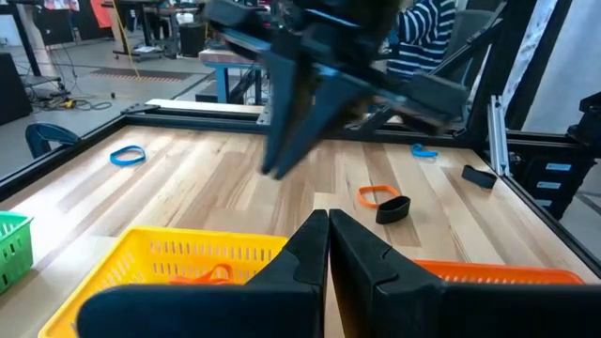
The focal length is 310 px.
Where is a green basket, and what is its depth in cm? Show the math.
Position in the image: (15, 235)
Opposite edges: (16, 213), (16, 281)
Size in the image = 281 − 213 = 68 px
True size ≈ 6.4 cm
Distance = focal length × true size / size in the image = 310 × 6.4 / 68 = 29.2 cm
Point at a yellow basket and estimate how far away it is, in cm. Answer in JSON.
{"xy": [155, 253], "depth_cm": 28.5}
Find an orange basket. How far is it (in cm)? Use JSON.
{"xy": [457, 272], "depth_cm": 25.7}
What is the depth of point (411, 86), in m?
0.17
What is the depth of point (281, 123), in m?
0.20
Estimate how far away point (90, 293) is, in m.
0.23
